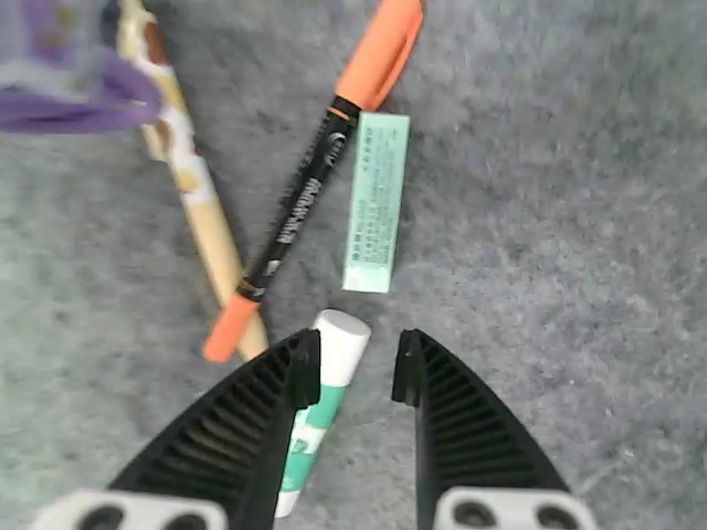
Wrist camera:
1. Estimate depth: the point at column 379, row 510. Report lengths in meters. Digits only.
0.198
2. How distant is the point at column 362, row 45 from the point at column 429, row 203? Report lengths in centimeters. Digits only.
5.7
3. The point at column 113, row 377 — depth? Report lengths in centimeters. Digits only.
20.1
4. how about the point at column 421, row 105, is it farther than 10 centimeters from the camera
yes
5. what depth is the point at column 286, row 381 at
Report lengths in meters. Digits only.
0.111
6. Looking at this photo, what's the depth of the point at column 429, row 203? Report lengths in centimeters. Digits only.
17.7
